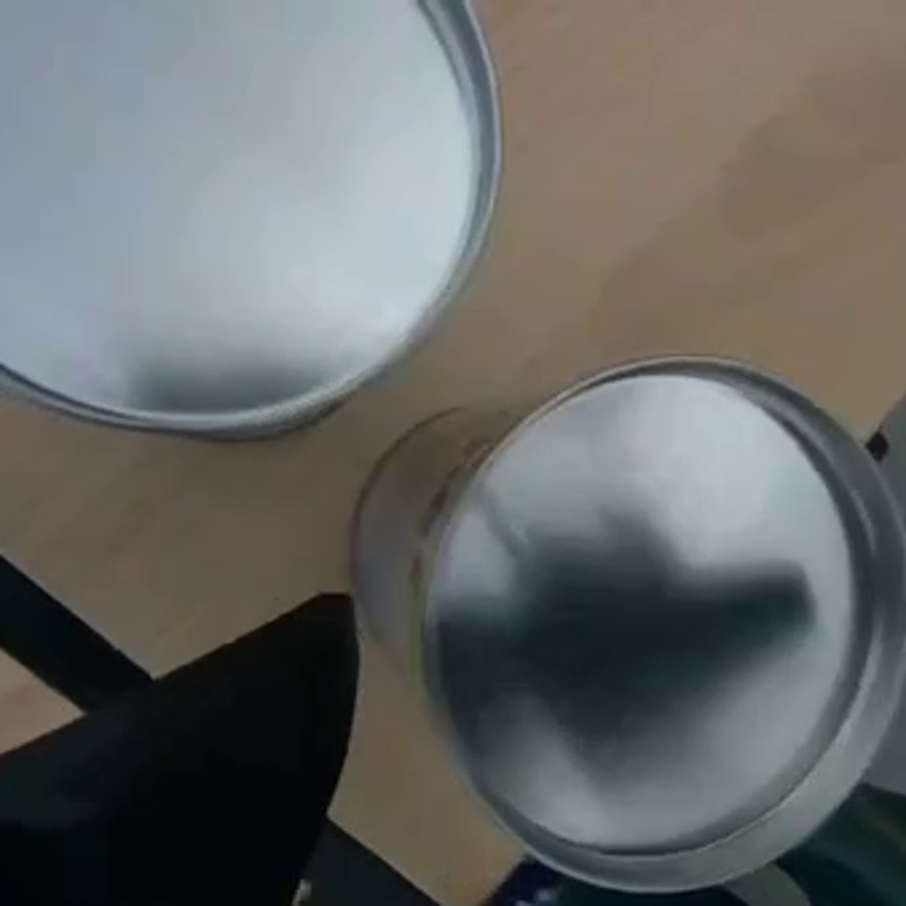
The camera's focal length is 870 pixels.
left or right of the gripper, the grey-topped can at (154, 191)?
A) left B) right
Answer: A
